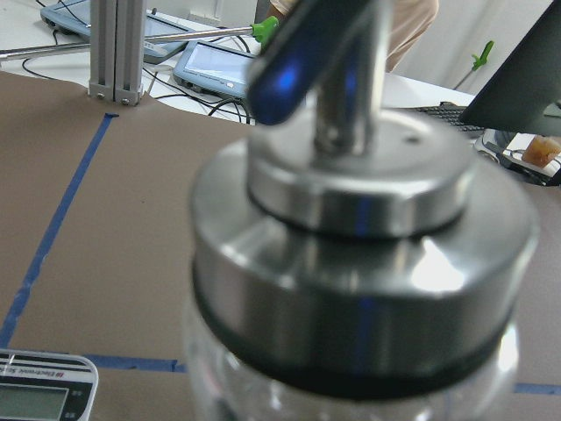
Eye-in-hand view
- the spot at pixel (16,214)/the spot at pixel (230,252) closer to camera: The spot at pixel (230,252)
- the spot at pixel (32,287)/the spot at pixel (400,230) closer to camera: The spot at pixel (400,230)
- the spot at pixel (358,58)/the spot at pixel (57,296) closer to camera: The spot at pixel (358,58)
